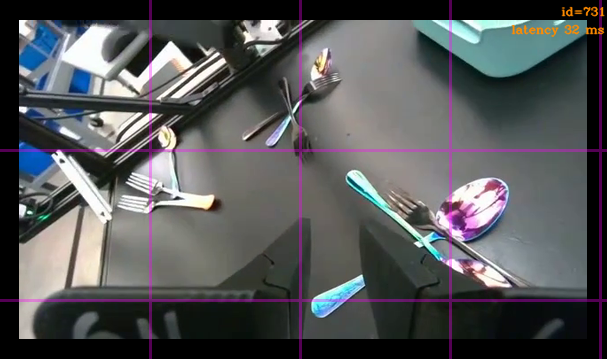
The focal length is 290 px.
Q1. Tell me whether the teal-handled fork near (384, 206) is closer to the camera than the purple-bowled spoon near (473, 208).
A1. Nope

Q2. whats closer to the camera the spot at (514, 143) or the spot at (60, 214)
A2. The spot at (514, 143)

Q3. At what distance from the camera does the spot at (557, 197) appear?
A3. 239 mm

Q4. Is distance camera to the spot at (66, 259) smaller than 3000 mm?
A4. Yep

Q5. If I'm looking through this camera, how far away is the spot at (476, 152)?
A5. 287 mm

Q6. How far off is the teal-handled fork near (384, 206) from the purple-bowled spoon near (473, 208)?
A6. 86 mm

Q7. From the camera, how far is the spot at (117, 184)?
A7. 579 mm

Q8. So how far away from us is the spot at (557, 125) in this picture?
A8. 265 mm

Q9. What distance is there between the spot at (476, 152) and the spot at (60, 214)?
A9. 787 mm

